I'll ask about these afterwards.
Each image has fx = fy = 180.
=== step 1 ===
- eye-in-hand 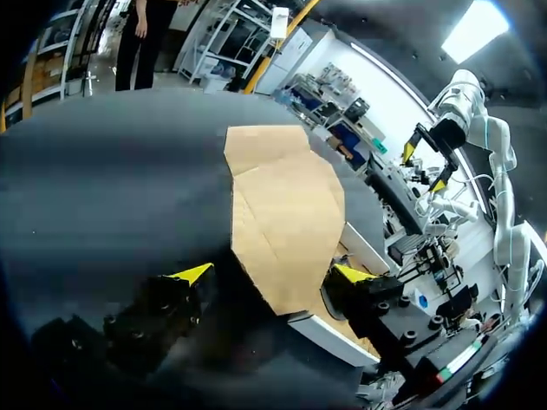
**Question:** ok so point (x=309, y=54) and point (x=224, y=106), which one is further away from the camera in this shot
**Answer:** point (x=309, y=54)

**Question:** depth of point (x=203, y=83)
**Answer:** 2.26 meters

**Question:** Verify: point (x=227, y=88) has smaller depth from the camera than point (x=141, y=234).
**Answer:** no

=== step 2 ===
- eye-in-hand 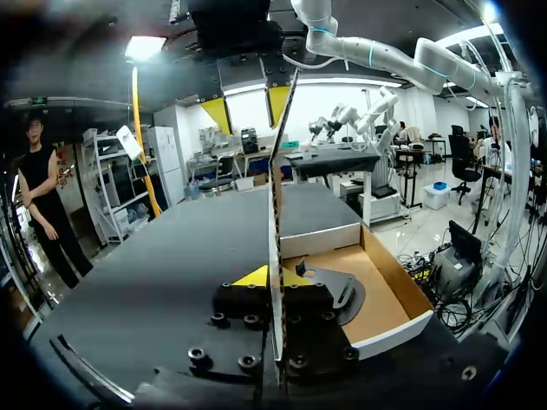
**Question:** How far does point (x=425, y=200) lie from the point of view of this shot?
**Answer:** 1.79 meters

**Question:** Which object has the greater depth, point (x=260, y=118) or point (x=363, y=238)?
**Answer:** point (x=260, y=118)

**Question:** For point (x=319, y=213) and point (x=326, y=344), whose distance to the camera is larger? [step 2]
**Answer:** point (x=319, y=213)

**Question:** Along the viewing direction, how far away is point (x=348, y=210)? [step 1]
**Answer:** 0.43 meters

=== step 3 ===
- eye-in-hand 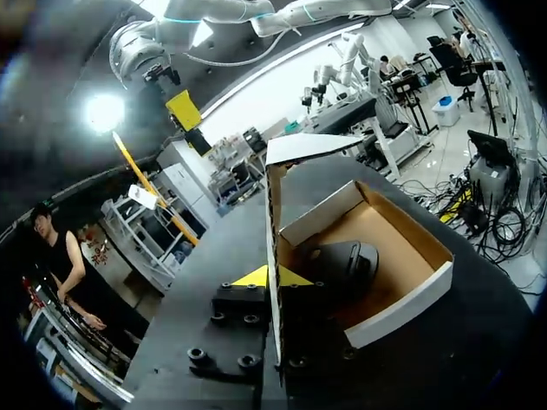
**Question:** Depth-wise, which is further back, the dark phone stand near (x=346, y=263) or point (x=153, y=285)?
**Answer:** point (x=153, y=285)

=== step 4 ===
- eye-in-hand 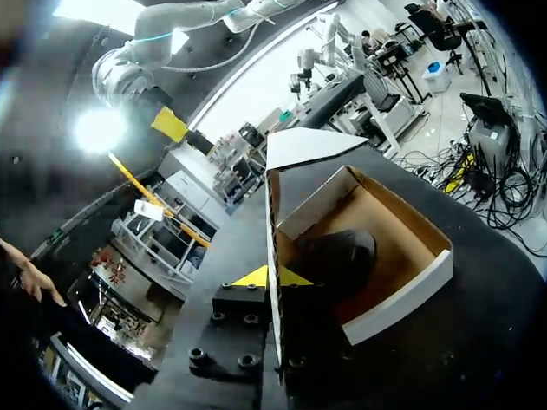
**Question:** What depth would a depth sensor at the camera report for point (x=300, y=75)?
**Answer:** 1.18 meters

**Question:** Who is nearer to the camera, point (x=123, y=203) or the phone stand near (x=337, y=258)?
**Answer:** the phone stand near (x=337, y=258)

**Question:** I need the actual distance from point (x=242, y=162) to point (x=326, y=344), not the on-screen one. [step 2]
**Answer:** 4.72 meters

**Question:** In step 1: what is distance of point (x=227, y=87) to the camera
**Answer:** 2.88 meters

